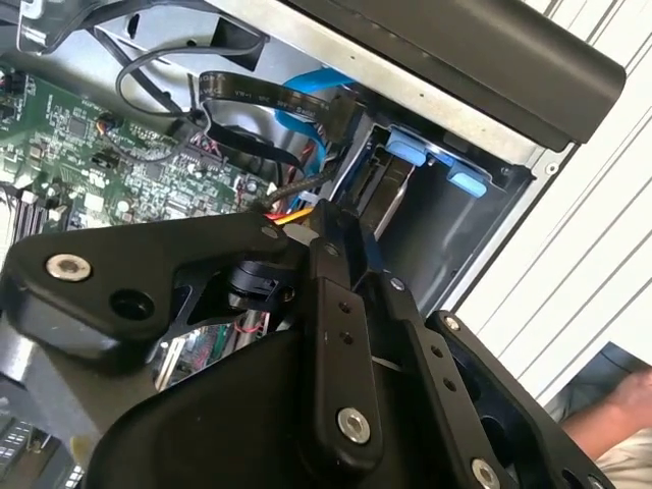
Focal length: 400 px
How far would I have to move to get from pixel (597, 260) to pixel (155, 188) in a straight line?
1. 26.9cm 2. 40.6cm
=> 2
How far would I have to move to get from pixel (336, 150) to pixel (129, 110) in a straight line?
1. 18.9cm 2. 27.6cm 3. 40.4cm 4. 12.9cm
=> 1
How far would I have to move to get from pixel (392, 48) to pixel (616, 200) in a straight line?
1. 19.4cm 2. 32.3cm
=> 2
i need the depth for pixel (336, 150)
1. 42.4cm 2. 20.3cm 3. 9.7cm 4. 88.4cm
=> 2
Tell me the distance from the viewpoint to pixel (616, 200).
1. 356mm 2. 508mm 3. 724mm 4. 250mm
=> 1
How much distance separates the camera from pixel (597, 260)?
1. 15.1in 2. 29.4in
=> 1
